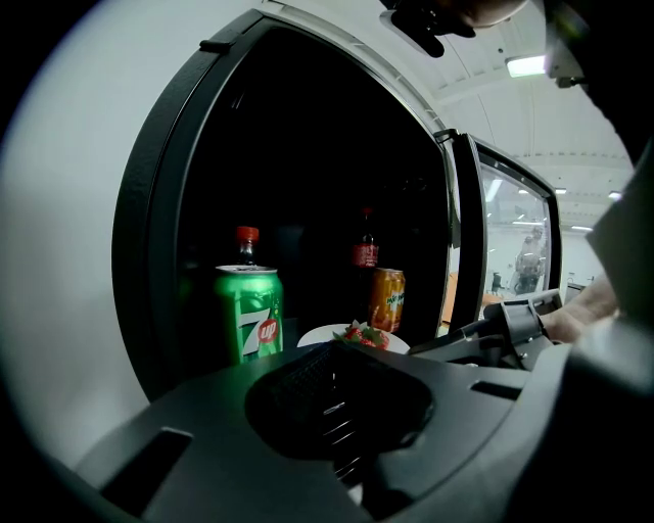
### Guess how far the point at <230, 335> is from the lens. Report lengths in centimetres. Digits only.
9.3

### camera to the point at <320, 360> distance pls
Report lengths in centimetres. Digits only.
9.0

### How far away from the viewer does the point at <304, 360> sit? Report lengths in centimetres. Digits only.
7.9

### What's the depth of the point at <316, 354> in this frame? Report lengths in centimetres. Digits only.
8.9

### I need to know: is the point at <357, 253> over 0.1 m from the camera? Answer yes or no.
yes

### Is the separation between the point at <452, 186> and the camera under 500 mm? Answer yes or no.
yes

